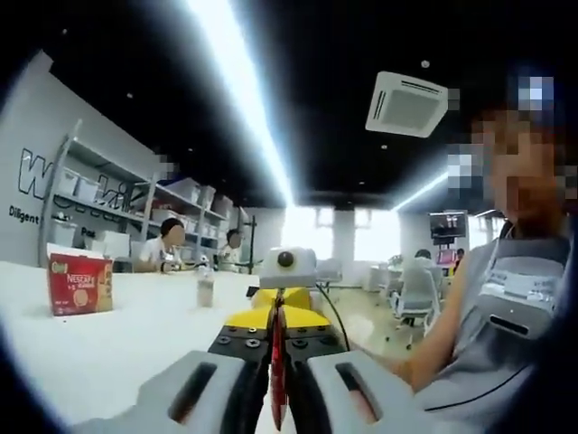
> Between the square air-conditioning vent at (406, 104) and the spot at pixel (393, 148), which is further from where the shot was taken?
spot at pixel (393, 148)
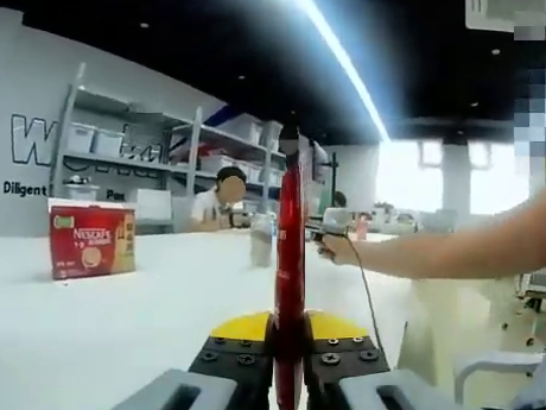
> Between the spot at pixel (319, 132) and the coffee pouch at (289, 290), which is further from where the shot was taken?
spot at pixel (319, 132)
